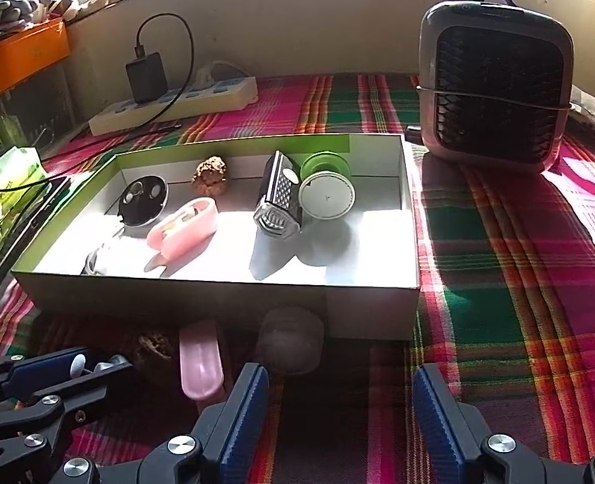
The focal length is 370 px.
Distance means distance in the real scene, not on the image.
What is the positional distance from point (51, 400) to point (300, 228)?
0.560 feet

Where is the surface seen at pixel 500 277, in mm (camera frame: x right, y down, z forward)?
(111, 18, 181)

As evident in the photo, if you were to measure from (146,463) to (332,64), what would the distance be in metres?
0.57

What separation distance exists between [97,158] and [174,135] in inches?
4.24

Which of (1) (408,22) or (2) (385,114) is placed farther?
(1) (408,22)

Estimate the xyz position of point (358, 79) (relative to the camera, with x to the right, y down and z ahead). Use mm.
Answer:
(84, -240, 501)

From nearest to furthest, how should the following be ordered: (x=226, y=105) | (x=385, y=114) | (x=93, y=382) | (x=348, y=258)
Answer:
(x=93, y=382) < (x=348, y=258) < (x=385, y=114) < (x=226, y=105)

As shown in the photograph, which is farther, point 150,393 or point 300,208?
point 300,208

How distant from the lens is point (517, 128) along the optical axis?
0.23 meters

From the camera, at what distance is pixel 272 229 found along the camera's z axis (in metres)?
0.22

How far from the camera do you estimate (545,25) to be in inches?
7.24

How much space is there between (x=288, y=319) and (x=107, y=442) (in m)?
0.10

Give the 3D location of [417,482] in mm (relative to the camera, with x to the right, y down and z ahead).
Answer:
(43, 88, 111)

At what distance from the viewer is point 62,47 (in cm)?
47.9

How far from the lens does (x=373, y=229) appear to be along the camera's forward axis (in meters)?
0.22

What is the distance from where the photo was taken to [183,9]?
488 millimetres

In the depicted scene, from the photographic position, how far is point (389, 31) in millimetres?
477

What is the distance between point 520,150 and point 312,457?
253 millimetres

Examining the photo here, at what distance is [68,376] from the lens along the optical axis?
5.68 inches

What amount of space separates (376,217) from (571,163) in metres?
0.22

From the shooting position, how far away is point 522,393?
0.13 m

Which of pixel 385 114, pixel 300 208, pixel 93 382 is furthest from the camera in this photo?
pixel 385 114

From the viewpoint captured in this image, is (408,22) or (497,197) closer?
(497,197)
